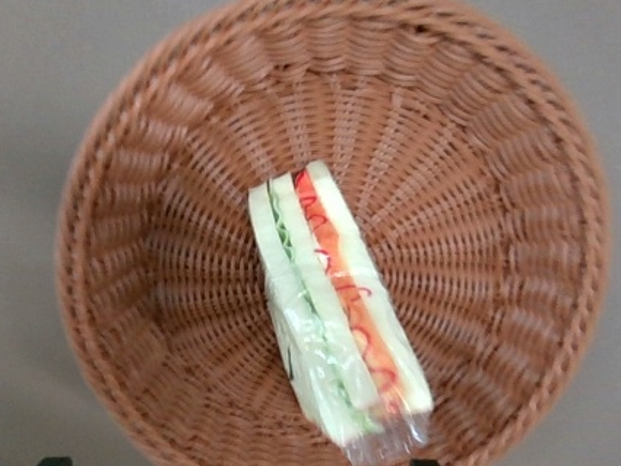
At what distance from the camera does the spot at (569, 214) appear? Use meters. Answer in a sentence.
I'd estimate 0.311 m.

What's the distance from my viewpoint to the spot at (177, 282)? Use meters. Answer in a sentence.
The spot at (177, 282) sits about 0.337 m away.

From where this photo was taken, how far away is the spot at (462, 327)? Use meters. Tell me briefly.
0.354 m from the camera.

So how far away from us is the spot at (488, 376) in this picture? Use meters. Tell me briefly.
About 0.345 m.

